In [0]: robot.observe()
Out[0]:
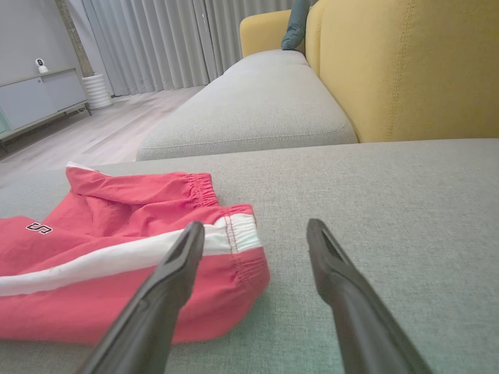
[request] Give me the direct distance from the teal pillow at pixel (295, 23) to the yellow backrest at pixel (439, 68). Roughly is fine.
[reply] A straight line from the teal pillow at pixel (295, 23) to the yellow backrest at pixel (439, 68) would be 203 cm long.
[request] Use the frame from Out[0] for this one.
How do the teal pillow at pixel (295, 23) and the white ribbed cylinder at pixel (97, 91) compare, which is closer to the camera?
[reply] Measured from the camera, the closer of the teal pillow at pixel (295, 23) and the white ribbed cylinder at pixel (97, 91) is the teal pillow.
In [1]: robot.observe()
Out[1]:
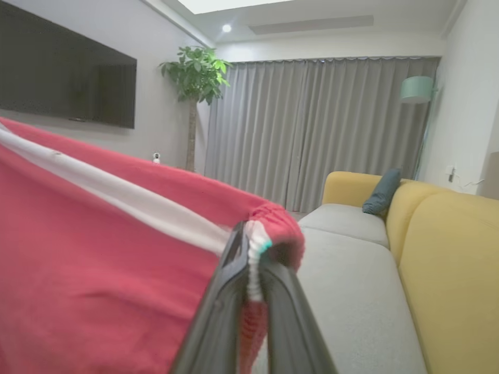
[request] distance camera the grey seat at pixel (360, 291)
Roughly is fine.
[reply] Along the camera's viewing axis, the grey seat at pixel (360, 291) is 75 cm out.
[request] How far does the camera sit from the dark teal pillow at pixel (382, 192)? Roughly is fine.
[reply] The distance between the lens and the dark teal pillow at pixel (382, 192) is 209 cm.
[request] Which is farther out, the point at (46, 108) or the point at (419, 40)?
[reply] Of the pair the point at (46, 108) and the point at (419, 40), the one farther out is the point at (419, 40).
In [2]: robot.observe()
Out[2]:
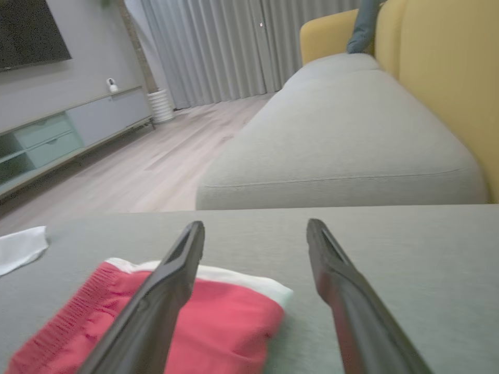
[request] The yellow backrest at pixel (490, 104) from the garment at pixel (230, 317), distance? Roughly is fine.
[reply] The garment at pixel (230, 317) lies at a distance from the yellow backrest at pixel (490, 104) of about 56 cm.
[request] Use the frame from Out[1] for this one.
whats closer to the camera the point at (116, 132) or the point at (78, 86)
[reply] Of the point at (116, 132) and the point at (78, 86), the camera is closer to the point at (78, 86).
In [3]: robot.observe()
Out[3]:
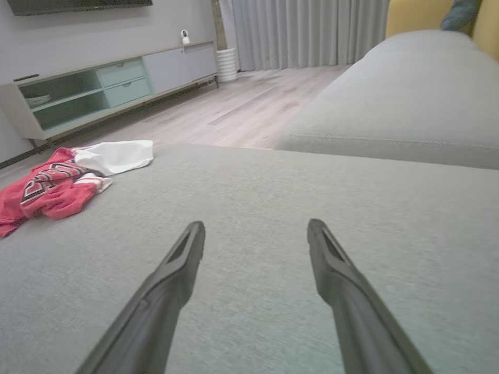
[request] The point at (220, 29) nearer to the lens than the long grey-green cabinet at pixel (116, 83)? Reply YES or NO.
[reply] NO
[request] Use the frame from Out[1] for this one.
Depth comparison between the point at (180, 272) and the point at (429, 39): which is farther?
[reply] Of the point at (180, 272) and the point at (429, 39), the more remote from the camera is the point at (429, 39).
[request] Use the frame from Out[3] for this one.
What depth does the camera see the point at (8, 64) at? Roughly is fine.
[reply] Measured from the camera, the point at (8, 64) is 176 cm away.
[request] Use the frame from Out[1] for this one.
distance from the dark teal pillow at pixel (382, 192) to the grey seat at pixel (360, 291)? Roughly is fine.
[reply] In the real scene, the dark teal pillow at pixel (382, 192) and the grey seat at pixel (360, 291) are separated by 156 cm, point to point.
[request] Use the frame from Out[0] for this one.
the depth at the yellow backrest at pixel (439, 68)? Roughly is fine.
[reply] The range from the camera to the yellow backrest at pixel (439, 68) is 43 cm.
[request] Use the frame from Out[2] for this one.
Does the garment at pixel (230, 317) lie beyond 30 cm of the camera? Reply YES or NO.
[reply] NO
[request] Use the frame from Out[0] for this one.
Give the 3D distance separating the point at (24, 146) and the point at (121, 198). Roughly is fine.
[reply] Taking depth into account, the point at (24, 146) and the point at (121, 198) are 268 cm apart.
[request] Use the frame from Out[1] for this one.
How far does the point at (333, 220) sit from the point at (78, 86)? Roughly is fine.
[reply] The Euclidean distance from the point at (78, 86) to the point at (333, 220) measures 238 cm.
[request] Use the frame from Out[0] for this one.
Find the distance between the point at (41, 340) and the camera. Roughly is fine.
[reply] The camera sees the point at (41, 340) at a depth of 16 cm.
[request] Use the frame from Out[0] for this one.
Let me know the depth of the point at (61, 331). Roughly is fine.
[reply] Along the camera's viewing axis, the point at (61, 331) is 15 cm out.
